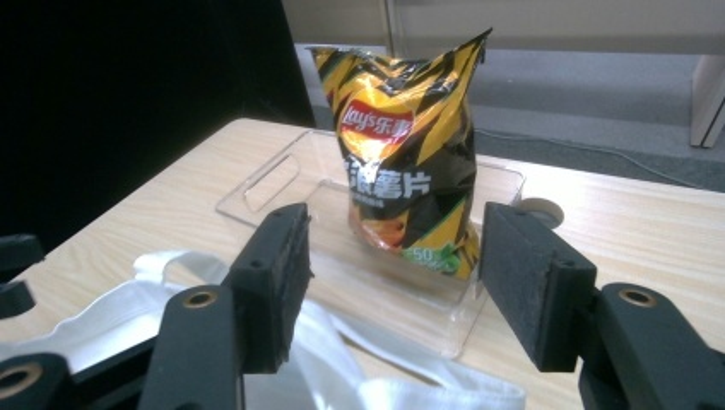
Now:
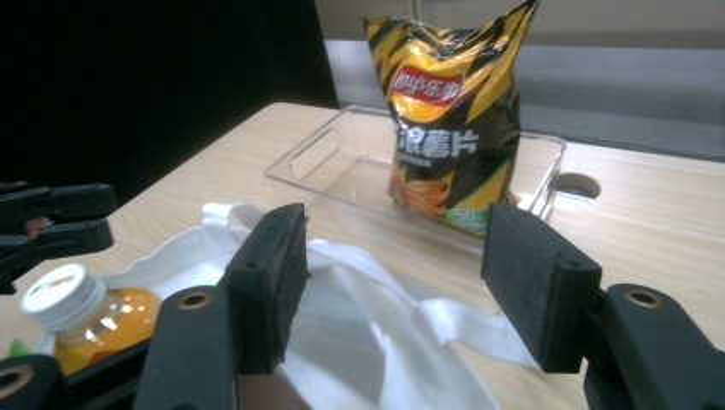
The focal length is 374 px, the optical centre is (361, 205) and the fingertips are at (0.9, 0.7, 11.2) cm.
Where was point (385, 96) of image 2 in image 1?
[336, 131]
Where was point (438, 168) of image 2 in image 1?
[391, 208]
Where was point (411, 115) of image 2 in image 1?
[361, 153]
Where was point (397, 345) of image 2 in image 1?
out of view
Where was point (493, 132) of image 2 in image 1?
[446, 172]
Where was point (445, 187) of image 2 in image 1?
[401, 226]
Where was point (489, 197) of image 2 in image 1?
[447, 235]
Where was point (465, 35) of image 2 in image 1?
[418, 65]
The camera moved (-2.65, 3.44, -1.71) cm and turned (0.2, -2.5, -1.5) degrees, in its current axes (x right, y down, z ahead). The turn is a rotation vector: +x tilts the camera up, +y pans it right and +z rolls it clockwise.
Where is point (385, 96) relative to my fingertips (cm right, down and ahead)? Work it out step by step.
Same point in image 1: (336, 131)
Lens distortion: small
Without the rotation = (336, 131) rotated by (-0.2, 2.5, 1.5) degrees = (354, 132)
Parallax in y = 132 - 96 = 36 px
Pixels from centre = 132 - 205 = -73 px
Depth = (focal length · move down - pixels from centre · move ahead) / parallax = (374 · 3.44 - (-73) · (-1.71)) / 36 = (1286.56 - 124.83) / 36 = 1161.73 / 36 = 32.3 cm
Right of the camera = (x - centre x) · depth / focal length = (385 - 361) · 32.3 / 374 = 2.1 cm
Down from the camera = (y - centre y) · depth / focal length = (96 - 205) · 32.3 / 374 = -9.4 cm
Offset = (right, down, depth) - fingertips = (2.1, -9.4, 32.3) - (0.9, 0.7, 11.2) = (1.2, -10.1, 21.1) cm
Would closing now pinch that exact spot? no
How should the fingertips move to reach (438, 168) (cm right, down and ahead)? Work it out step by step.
Same point in image 1: (391, 208)
Lens distortion: small
Without the rotation = (391, 208) rotated by (-0.2, 2.5, 1.5) degrees = (407, 210)
Parallax in y = 210 - 168 = 42 px
Pixels from centre = 210 - 205 = 5 px
Depth = (focal length · move down - pixels from centre · move ahead) / parallax = (374 · 3.44 - 5 · (-1.71)) / 42 = (1286.56 - (-8.55)) / 42 = 1295.11 / 42 = 30.8 cm
Right of the camera = (x - centre x) · depth / focal length = (438 - 361) · 30.8 / 374 = 6.3 cm
Down from the camera = (y - centre y) · depth / focal length = (168 - 205) · 30.8 / 374 = -3.0 cm
Offset = (right, down, depth) - fingertips = (6.3, -3.0, 30.8) - (0.9, 0.7, 11.2) = (5.4, -3.7, 19.6) cm
Would closing now pinch that exact spot? no
